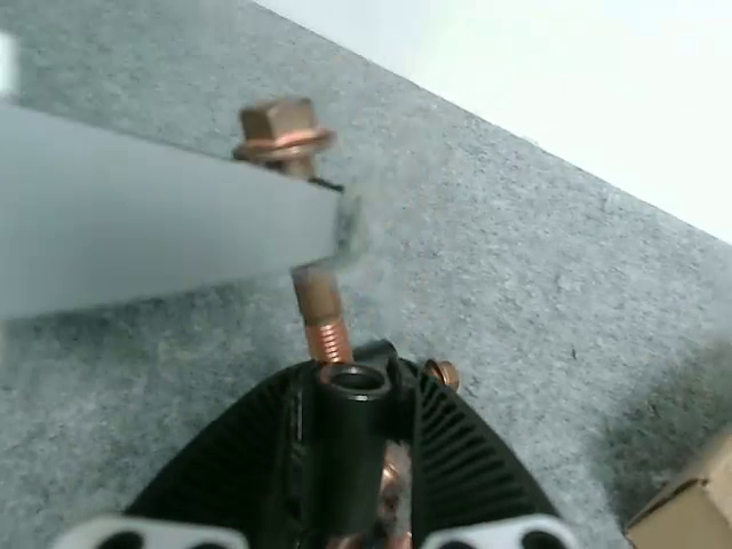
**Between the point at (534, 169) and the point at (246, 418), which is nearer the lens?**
The point at (246, 418).

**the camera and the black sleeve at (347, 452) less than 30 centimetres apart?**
Yes.

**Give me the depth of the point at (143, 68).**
About 40.9 centimetres.

